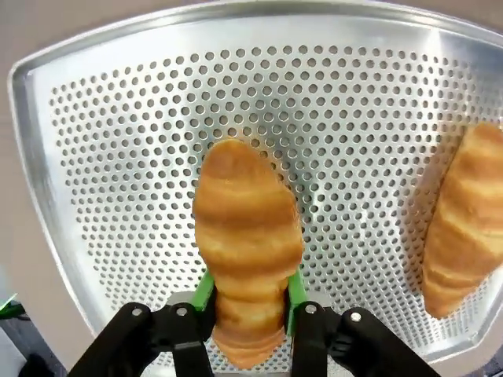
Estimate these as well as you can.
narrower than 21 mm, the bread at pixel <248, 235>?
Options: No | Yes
No

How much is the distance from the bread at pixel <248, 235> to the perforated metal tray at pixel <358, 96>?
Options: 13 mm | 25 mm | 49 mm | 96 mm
96 mm

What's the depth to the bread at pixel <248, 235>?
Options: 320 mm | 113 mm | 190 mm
113 mm

